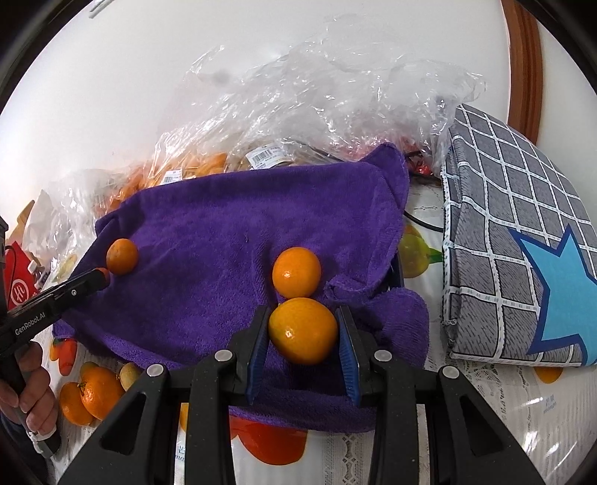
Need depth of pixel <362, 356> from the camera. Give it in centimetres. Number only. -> 7.7
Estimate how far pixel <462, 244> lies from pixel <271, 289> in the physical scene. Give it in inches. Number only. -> 5.8
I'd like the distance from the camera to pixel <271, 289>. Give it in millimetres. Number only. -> 158
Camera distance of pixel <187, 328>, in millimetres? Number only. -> 148
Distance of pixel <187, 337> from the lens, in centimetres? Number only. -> 14.3
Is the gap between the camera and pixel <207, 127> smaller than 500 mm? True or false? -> true
